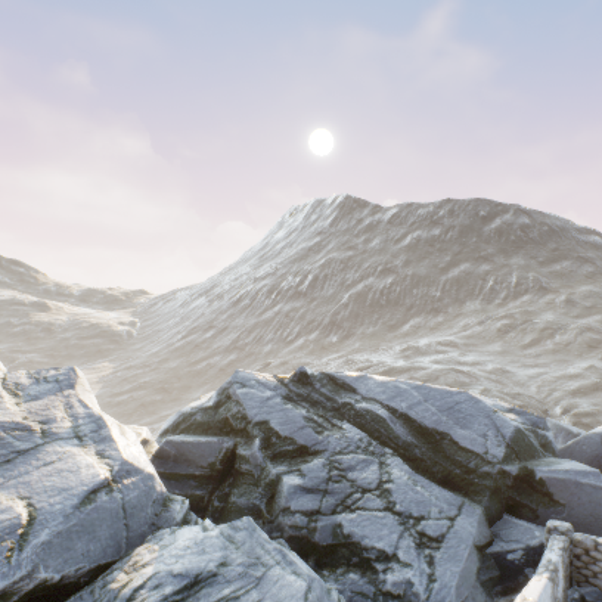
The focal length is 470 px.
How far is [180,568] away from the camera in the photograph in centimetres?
1084

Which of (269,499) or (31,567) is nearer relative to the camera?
(31,567)

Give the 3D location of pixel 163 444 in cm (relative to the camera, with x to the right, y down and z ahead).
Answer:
(-502, 545, 1777)

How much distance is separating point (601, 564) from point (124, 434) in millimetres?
14793

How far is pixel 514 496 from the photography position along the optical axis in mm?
15651

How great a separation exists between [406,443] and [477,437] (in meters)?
2.72

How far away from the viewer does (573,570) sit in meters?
12.9

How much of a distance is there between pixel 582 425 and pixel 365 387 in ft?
81.3

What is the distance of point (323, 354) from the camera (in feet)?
253

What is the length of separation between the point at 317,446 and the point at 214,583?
635 cm

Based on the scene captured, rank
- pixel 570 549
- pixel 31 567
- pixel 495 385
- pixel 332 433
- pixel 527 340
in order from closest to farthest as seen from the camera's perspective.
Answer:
pixel 31 567, pixel 570 549, pixel 332 433, pixel 495 385, pixel 527 340

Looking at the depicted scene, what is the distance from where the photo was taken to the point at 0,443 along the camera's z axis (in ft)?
45.0

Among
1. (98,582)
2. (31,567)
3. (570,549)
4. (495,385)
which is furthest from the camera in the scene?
(495,385)

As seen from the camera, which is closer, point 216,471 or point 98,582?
point 98,582

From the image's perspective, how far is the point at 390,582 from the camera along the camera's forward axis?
11.9 meters

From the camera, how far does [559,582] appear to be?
1161 centimetres

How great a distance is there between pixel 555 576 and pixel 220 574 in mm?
8270

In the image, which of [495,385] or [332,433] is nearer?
[332,433]

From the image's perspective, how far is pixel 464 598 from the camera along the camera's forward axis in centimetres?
1186

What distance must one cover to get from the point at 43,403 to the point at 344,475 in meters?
10.1

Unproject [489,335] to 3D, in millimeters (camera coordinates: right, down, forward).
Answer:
(27090, 5344, 65260)

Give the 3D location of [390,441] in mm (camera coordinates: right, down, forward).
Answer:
(3387, 5351, 17153)

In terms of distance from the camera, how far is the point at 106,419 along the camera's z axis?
51.3 ft
